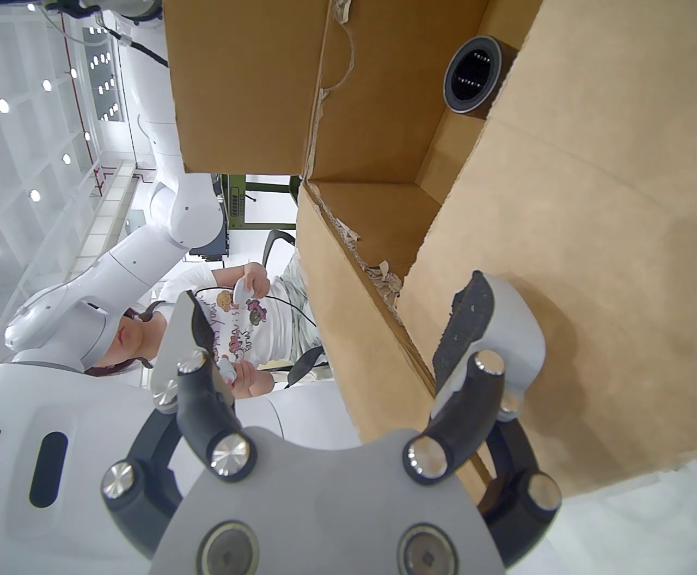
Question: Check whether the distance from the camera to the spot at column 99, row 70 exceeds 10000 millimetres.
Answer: No

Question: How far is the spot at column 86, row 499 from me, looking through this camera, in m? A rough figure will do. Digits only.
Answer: 0.23

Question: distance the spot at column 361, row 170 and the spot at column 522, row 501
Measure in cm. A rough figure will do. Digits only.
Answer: 30

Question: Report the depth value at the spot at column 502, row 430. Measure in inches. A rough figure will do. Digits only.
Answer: 3

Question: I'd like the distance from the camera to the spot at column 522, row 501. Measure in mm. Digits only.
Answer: 57

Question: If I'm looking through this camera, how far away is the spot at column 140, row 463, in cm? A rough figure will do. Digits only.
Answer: 6

